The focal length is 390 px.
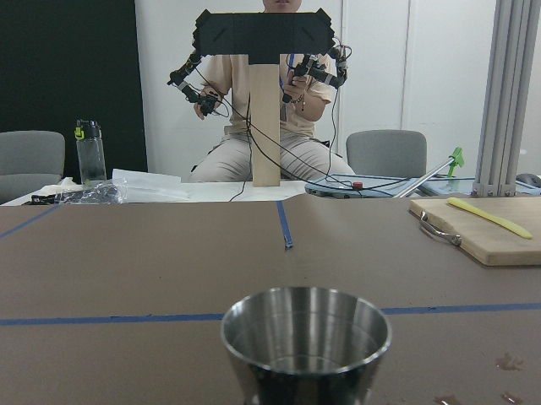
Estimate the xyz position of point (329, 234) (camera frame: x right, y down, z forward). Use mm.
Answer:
(81, 41, 545)

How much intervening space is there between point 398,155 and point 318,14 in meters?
1.026

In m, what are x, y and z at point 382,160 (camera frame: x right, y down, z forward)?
(0.573, -0.227, 2.019)

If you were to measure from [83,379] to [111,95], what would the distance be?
2.385 metres

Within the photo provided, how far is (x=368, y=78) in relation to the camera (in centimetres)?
257.4

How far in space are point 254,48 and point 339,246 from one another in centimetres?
92.3

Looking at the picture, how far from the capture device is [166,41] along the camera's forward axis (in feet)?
7.905

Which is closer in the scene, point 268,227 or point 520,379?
point 520,379

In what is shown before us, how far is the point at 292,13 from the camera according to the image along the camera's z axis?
1.203 metres

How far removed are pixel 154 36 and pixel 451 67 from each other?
1916 millimetres

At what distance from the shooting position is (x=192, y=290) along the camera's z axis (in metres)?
0.389

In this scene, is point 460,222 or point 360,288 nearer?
point 360,288

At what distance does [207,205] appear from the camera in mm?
704

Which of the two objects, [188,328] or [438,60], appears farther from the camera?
[438,60]

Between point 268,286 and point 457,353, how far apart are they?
0.178 metres

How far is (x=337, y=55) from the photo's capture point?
4.247 ft

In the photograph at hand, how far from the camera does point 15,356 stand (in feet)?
0.953

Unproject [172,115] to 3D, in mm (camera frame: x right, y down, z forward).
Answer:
(-635, -577, 2525)

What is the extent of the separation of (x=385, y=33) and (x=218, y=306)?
257.4 centimetres

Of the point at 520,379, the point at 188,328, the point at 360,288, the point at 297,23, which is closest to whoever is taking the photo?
the point at 520,379

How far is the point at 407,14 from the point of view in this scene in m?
2.485

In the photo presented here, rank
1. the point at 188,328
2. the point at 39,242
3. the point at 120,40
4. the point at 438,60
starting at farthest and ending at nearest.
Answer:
1. the point at 438,60
2. the point at 120,40
3. the point at 39,242
4. the point at 188,328

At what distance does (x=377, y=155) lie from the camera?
2007mm
